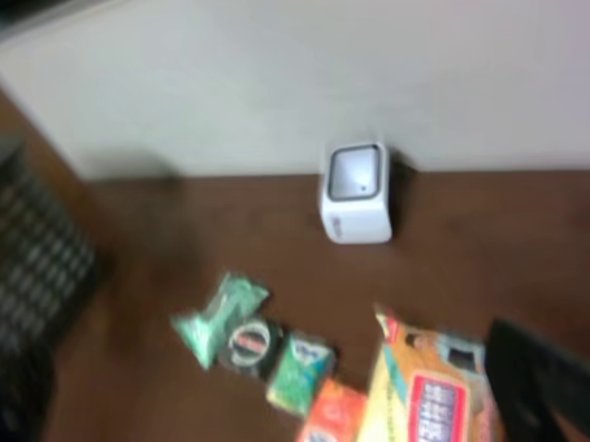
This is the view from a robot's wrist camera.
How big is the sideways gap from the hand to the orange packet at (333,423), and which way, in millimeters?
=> 69 mm to the right to line up with the orange packet at (333,423).
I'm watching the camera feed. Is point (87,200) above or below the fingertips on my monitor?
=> In the image, point (87,200) is above the fingertips.
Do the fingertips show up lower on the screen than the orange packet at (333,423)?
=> No.
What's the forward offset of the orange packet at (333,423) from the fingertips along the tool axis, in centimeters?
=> 20.3 cm forward.
